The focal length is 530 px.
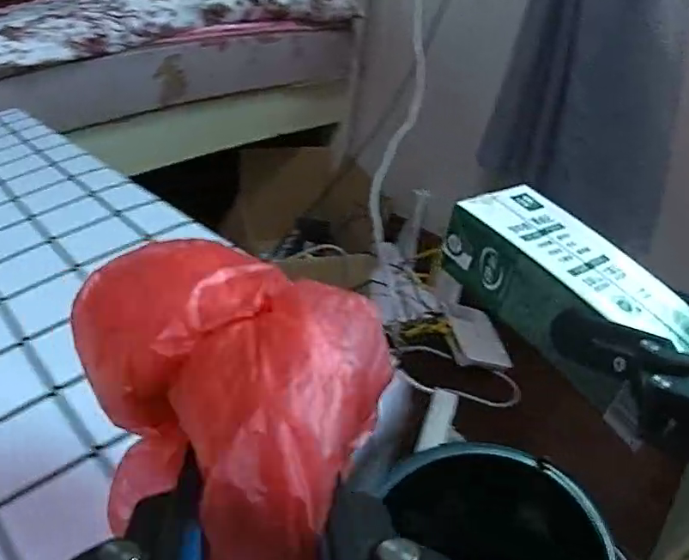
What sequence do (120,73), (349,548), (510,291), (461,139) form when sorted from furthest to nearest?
(461,139) → (120,73) → (510,291) → (349,548)

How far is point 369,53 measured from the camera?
1.008m

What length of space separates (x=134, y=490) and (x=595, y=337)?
6.10 inches

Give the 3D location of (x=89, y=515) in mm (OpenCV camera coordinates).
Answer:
(-81, 76, 143)

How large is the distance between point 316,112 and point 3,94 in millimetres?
612

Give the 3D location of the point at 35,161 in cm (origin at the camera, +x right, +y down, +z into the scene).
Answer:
(-24.2, -10.0, 36.0)

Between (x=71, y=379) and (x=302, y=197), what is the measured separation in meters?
0.912

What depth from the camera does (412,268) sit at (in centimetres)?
106.5

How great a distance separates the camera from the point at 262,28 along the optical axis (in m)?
0.810

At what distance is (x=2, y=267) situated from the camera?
0.246m

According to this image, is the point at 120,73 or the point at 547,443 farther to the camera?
the point at 547,443

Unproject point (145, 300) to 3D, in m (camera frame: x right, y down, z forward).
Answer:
(-0.042, 0.004, 0.106)

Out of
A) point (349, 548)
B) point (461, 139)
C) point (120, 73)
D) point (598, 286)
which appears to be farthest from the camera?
point (461, 139)

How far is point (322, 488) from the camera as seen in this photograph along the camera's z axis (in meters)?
0.087

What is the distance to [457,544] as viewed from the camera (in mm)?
503

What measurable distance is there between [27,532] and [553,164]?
74.6 cm

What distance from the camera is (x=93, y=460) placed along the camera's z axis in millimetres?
161

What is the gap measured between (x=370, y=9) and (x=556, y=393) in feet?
2.650

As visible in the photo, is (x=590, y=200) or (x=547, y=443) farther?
(x=547, y=443)

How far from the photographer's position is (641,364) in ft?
0.490

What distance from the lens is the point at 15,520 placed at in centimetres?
13.5

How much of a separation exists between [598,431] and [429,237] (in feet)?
1.670
